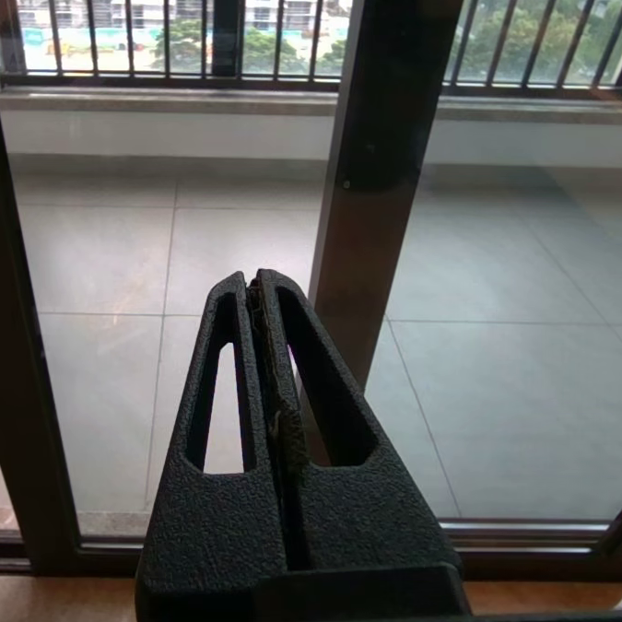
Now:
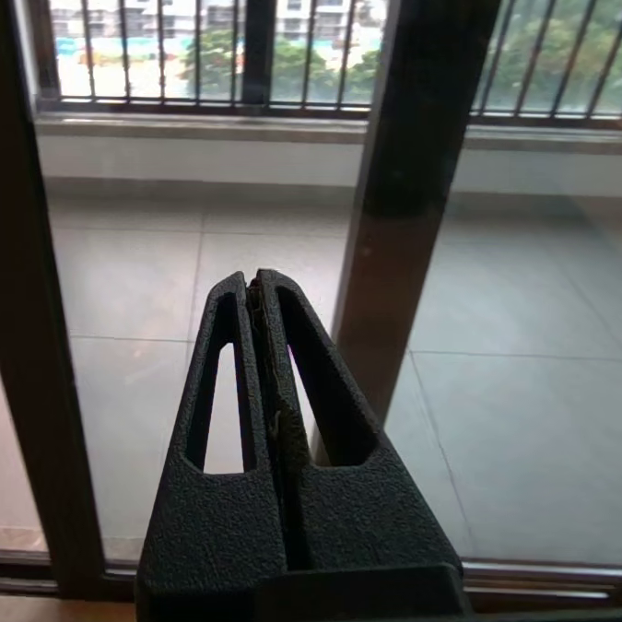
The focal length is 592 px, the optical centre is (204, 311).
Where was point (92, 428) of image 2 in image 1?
[62, 401]
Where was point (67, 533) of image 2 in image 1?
[40, 510]
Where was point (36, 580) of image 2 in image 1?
[8, 558]
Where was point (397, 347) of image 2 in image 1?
[377, 313]
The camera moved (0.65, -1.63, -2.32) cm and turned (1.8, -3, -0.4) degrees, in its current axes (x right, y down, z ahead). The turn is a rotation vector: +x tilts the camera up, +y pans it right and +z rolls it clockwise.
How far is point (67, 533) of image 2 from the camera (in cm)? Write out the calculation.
In image 1: (40, 510)
Lens distortion: small
Corrected for the turn = (40, 510) rotated by (-1.8, 3, 0.4) degrees = (70, 527)
Shift in y = 527 - 533 = -6 px, too small to triangulate
Depth ≈ 87.3 cm
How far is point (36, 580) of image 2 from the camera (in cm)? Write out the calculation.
In image 1: (8, 558)
Lens distortion: small
Corrected for the turn = (8, 558) rotated by (-1.8, 3, 0.4) degrees = (38, 575)
Shift in y = 575 - 580 = -5 px, too small to triangulate
Depth ≈ 97.3 cm
